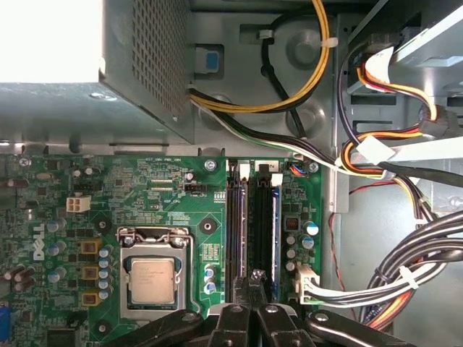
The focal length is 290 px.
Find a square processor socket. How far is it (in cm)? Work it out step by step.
Location: (153, 277)
Opposite edges: (151, 258), (151, 304)
Apparent size = 304 - 258 = 46 px
True size ≈ 3.3 cm
Depth = focal length · true size / apparent size = 290 · 3.3 / 46 = 20.8 cm
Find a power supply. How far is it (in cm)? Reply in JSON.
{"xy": [145, 58], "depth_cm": 9.2}
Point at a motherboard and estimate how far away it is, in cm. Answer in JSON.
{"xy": [160, 196], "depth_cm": 20.3}
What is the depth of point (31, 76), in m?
0.061
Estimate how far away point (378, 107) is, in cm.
20.6
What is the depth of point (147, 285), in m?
0.198
